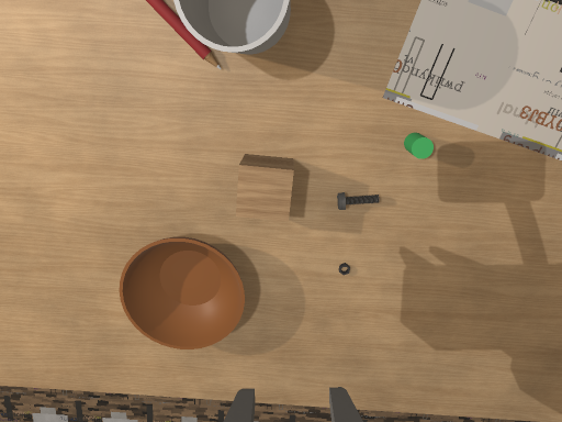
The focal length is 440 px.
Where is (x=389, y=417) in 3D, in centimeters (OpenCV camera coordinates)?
(37.6, 71.7, 153.1)

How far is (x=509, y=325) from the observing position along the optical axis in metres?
0.43

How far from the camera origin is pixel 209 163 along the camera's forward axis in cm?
38.7

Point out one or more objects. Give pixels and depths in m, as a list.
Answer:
- bowl (182, 292): 0.425 m
- pen (182, 32): 0.344 m
- bolt (355, 200): 0.383 m
- nut (345, 271): 0.415 m
- block (265, 187): 0.348 m
- cylinder (418, 145): 0.352 m

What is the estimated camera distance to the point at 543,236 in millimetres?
402

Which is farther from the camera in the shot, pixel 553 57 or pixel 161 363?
pixel 161 363

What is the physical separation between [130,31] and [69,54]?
0.06 m

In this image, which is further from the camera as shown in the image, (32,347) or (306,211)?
(32,347)

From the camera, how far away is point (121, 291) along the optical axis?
1.273ft

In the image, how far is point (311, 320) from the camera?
43.6 centimetres

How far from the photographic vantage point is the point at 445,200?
39.3 centimetres

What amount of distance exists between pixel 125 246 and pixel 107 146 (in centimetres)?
9.5

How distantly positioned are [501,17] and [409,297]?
253mm

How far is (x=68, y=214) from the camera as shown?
1.332 ft

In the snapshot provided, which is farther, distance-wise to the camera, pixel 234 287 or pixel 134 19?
pixel 234 287

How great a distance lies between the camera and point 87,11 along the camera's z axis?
34.9 centimetres

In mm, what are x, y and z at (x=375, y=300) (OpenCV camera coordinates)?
(92, 87, 427)

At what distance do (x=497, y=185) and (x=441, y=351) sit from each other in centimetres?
17.6
